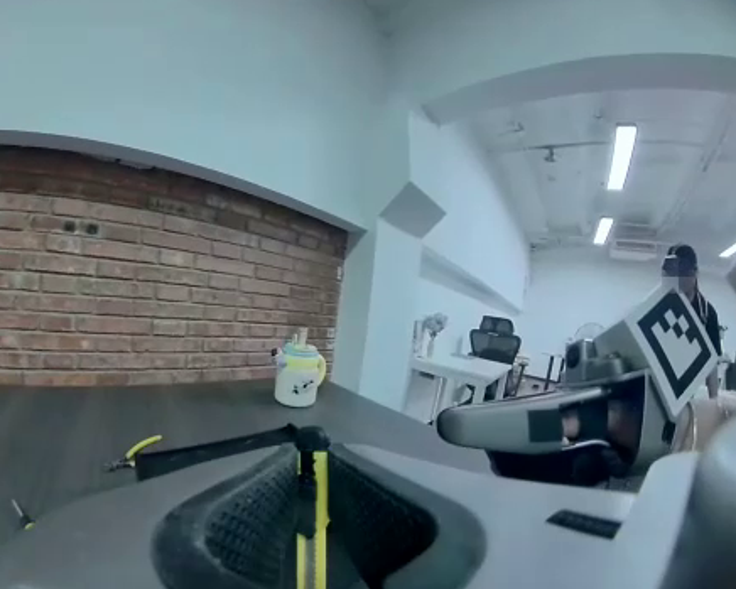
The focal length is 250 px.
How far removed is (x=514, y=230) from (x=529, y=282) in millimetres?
1865

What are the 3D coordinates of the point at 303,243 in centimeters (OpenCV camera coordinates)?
(-27.3, -22.3, 106.8)

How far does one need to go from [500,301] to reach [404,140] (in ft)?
9.70

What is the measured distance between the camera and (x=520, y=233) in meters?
4.29

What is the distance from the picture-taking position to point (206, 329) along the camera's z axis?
0.75m

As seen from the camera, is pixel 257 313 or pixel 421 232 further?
pixel 421 232

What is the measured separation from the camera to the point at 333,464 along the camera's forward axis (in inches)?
3.72

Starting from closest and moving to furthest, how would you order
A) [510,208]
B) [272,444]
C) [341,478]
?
[341,478]
[272,444]
[510,208]

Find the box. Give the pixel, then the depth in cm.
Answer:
(210, 453), 24.5 cm

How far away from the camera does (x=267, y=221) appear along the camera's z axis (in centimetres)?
93.3

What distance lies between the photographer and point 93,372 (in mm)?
455

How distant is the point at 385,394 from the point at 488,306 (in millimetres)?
2499

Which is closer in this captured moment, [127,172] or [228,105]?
[127,172]

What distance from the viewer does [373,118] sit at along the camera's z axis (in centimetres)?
120.4

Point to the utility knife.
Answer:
(311, 554)

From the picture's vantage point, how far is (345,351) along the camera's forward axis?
1.19m

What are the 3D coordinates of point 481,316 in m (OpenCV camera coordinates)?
(1.378, 0.243, 3.065)

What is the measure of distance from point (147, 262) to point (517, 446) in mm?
913

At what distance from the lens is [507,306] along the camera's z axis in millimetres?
3863
